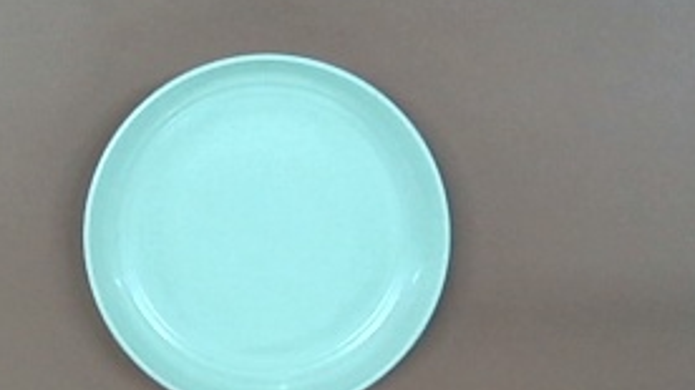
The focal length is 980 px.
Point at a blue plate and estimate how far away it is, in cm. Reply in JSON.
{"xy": [268, 212], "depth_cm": 54.8}
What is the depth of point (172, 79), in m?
0.54
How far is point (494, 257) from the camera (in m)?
0.56
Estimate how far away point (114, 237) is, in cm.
54.0
